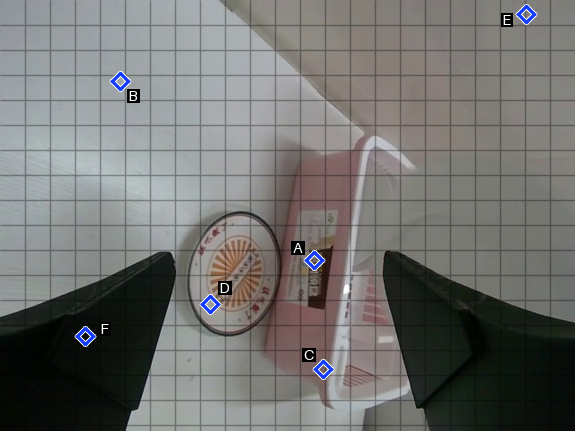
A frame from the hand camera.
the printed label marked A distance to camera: 53.8 cm.
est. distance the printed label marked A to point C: 15.4 cm.
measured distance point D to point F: 41.0 cm.
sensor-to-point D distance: 48.2 cm.
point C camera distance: 46.9 cm.
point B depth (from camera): 38.4 cm.
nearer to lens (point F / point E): Point F.
